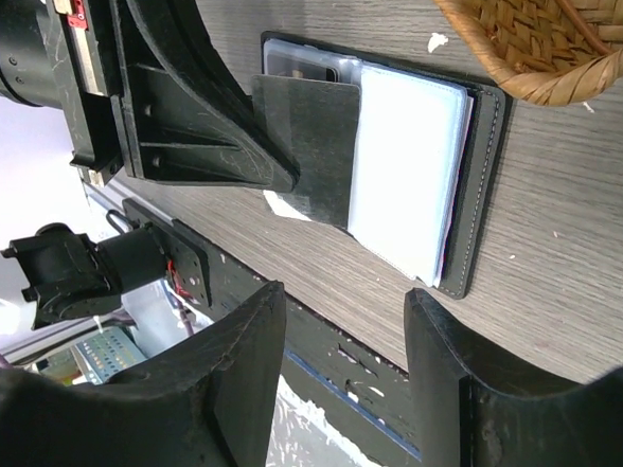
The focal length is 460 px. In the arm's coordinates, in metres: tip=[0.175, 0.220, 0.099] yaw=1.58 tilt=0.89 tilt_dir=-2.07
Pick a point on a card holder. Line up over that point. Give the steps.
Card holder: pixel (483, 153)
Where the gripper would land: (491, 218)
Error right in the picture ≈ -0.007 m
Error up in the picture ≈ 0.029 m
Picture right, in the arm's axes = (cos(yaw), sin(yaw)) = (cos(1.58), sin(1.58)) = (-0.009, 1.000)
Picture up, in the arm's axes = (-sin(yaw), cos(yaw)) = (-1.000, -0.009)
Move = error right * picture right + error up * picture up = -0.007 * (-0.009, 1.000) + 0.029 * (-1.000, -0.009) = (-0.029, -0.007) m
New position = tip + move = (0.175, 0.220) + (-0.029, -0.007) = (0.146, 0.213) m
Length of the move = sqrt((-0.029)^2 + (-0.007)^2) = 0.030 m
Already lined up (within 0.02 m)? 0.030 >= 0.02, so no
